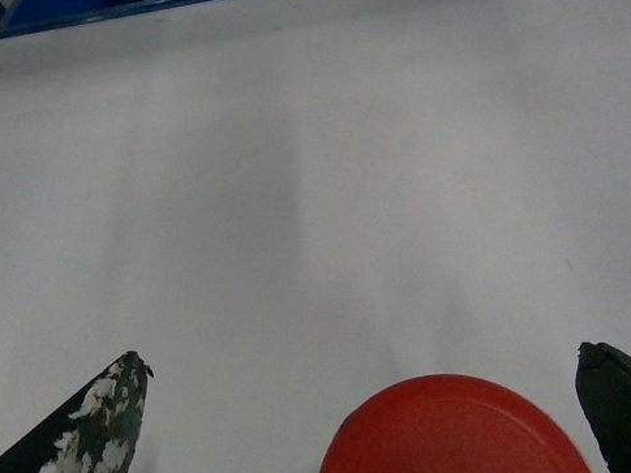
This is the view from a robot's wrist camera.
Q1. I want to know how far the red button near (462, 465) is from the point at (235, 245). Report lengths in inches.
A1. Approximately 4.8 in.

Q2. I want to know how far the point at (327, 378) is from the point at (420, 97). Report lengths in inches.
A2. Approximately 4.4 in.

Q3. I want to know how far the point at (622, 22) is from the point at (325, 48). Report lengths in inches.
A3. Approximately 4.5 in.

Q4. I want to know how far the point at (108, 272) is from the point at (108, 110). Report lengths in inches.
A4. Approximately 3.2 in.

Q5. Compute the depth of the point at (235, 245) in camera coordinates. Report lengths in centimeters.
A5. 17.6 cm or so.

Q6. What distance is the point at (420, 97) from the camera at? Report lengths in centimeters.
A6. It's roughly 19.8 cm from the lens.

